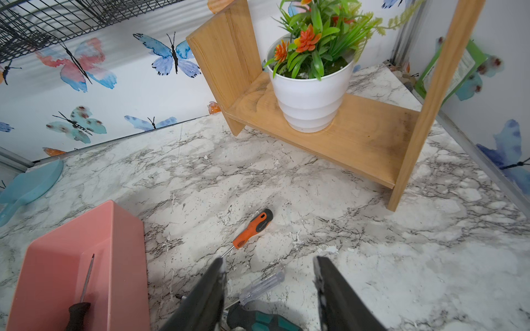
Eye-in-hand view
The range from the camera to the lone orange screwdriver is 32.0 cm.
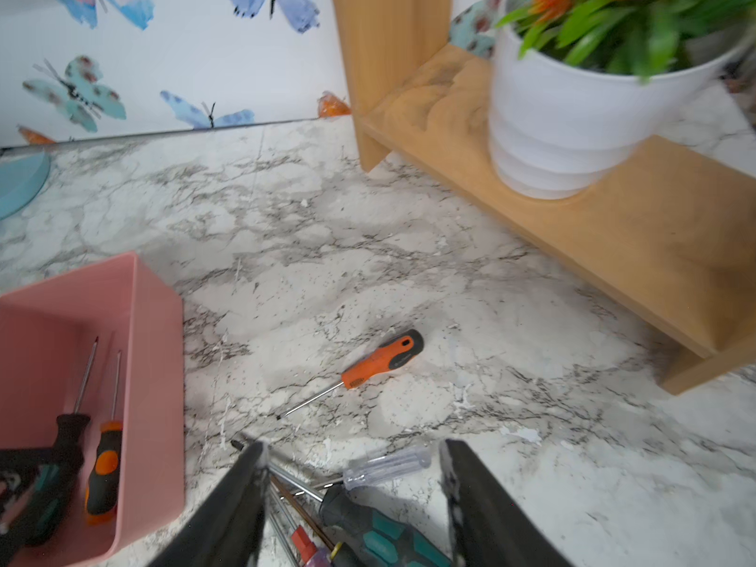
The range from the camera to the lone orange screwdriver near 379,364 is 29.1 cm.
